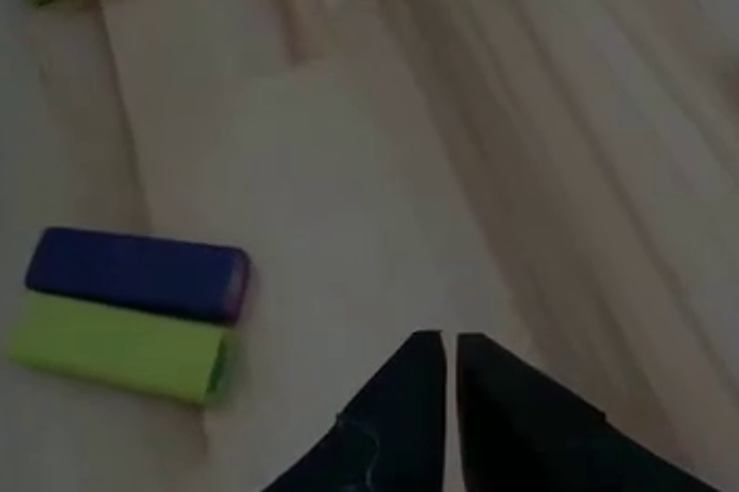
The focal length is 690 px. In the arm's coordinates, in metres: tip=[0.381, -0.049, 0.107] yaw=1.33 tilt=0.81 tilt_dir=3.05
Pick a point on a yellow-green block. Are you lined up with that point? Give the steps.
Yellow-green block: at (126, 348)
Spot straight below the gripper: (475, 462)
Error right in the picture ≈ -0.110 m
Error up in the picture ≈ 0.035 m
Picture right, in the arm's axes = (cos(yaw), sin(yaw)) = (cos(1.33), sin(1.33)) = (0.238, 0.971)
Picture up, in the arm's axes = (-sin(yaw), cos(yaw)) = (-0.971, 0.238)
Move = error right × picture right + error up × picture up = -0.110 × (0.238, 0.971) + 0.035 × (-0.971, 0.238) = (-0.060, -0.098) m
Target = tip + move = (0.381, -0.049) + (-0.060, -0.098) = (0.321, -0.147) m
Distance to move = √((-0.060)² + (-0.098)²) = 0.115 m
Lined up (within 0.02 m)? 0.115 ≥ 0.02, so no
